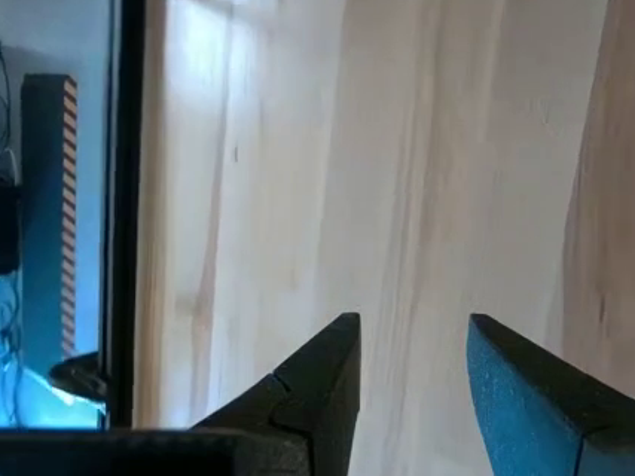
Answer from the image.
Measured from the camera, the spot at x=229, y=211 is 13 inches away.
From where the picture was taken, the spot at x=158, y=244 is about 15 inches away.
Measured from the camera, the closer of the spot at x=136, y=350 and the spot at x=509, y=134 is the spot at x=509, y=134.
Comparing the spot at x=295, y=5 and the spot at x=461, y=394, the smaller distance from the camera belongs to the spot at x=461, y=394.
